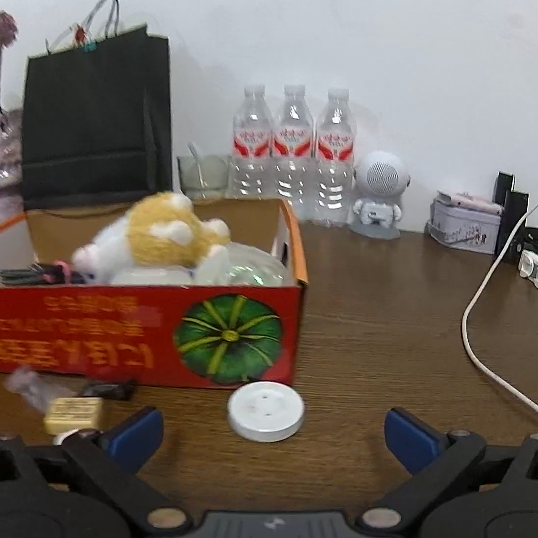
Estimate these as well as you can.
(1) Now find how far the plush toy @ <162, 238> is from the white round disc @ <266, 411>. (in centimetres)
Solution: Approximately 14.9 centimetres.
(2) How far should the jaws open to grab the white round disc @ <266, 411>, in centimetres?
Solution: It measures about 4.2 centimetres.
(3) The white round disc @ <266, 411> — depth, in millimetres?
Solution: The white round disc @ <266, 411> sits about 192 millimetres away.
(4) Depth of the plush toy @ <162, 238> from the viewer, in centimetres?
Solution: Estimated at 25.5 centimetres.
